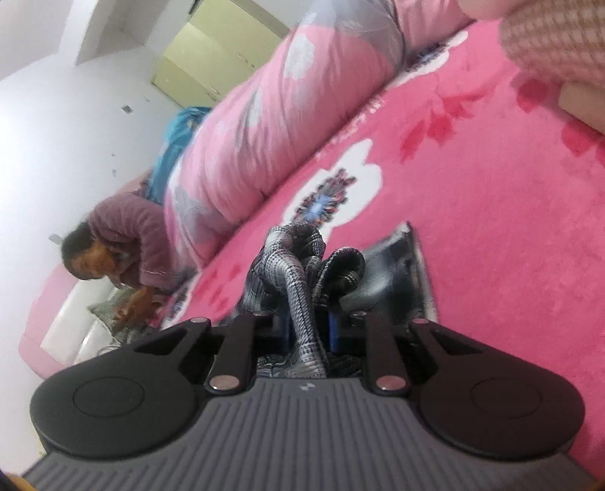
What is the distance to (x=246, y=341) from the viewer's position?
77mm

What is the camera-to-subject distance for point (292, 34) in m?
0.544

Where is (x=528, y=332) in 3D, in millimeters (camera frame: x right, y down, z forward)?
(110, 48, 104)

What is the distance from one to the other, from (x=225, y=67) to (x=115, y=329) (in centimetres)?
202.6

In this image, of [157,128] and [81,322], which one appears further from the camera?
[157,128]

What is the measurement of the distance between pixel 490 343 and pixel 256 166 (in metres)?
0.576

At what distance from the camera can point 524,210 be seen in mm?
149

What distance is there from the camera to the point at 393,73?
0.523 meters

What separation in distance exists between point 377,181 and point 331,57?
32.5 centimetres

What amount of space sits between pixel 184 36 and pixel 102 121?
0.956 metres

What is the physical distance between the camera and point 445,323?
0.499 feet

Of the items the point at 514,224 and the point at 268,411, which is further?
the point at 514,224

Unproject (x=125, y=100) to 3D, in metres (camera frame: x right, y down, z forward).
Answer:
(-1.583, -1.177, 1.853)

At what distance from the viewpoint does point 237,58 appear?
1.843m

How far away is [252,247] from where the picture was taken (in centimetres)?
55.7

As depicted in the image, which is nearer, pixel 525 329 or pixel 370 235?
pixel 525 329

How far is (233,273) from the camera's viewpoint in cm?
55.8

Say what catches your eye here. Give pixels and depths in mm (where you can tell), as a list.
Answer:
- mauve padded jacket [129, 234]: 804 mm
- plaid garment [303, 264]
